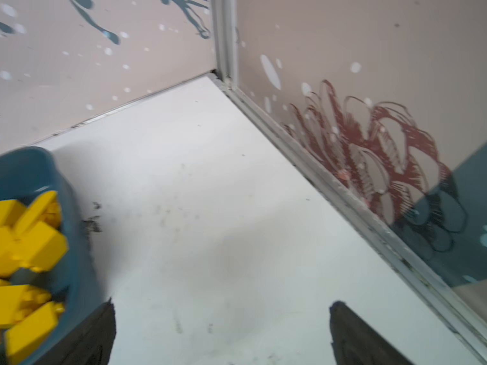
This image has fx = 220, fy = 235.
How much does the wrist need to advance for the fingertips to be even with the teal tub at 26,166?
Still 209 mm.
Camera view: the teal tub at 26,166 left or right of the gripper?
Confirmed: left.
